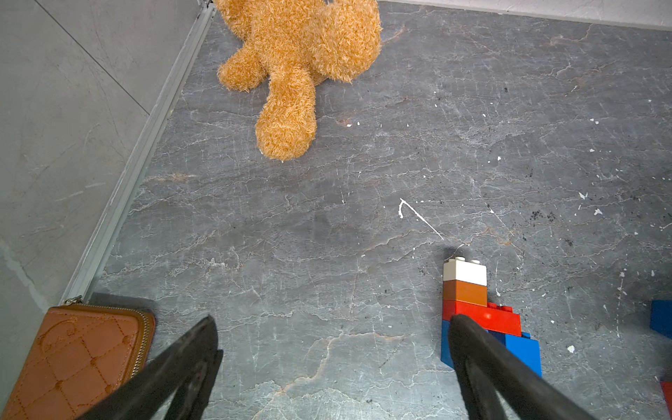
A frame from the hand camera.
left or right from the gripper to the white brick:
Right.
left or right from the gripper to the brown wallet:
Left.
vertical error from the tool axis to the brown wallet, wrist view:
133mm down.
